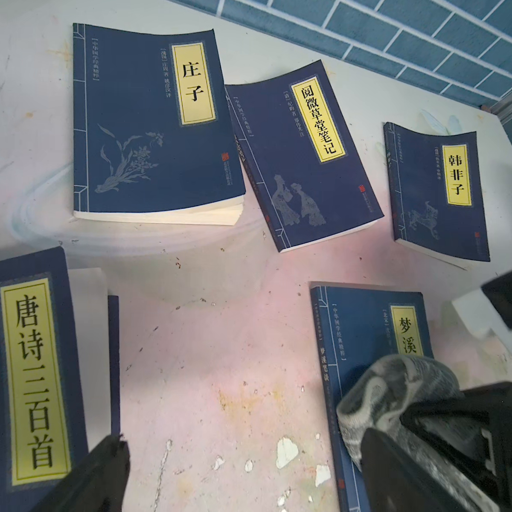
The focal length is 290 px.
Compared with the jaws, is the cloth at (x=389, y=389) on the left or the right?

right

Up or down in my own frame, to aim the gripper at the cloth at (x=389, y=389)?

down

